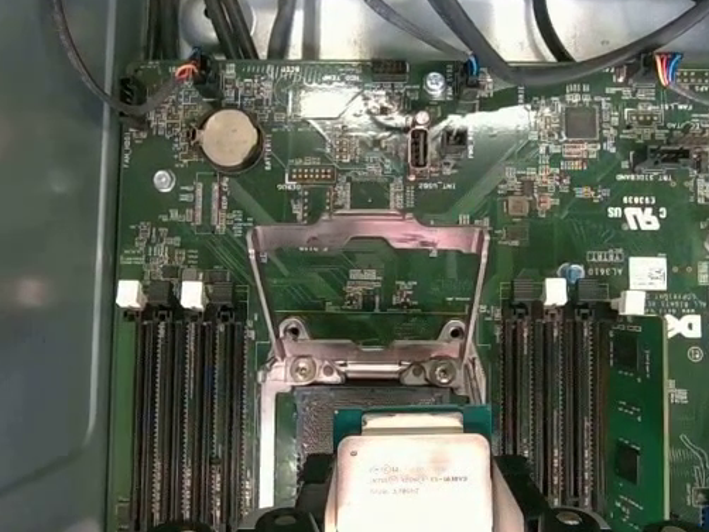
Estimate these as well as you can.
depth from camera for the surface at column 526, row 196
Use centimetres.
19.0 cm.

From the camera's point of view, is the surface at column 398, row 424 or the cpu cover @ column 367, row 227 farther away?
The cpu cover @ column 367, row 227.

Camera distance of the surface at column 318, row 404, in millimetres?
188 mm.

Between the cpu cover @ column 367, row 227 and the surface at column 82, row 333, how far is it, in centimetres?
9.9 cm.

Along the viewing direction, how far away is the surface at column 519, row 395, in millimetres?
186 mm.

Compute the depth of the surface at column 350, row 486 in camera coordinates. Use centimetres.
15.1 cm.

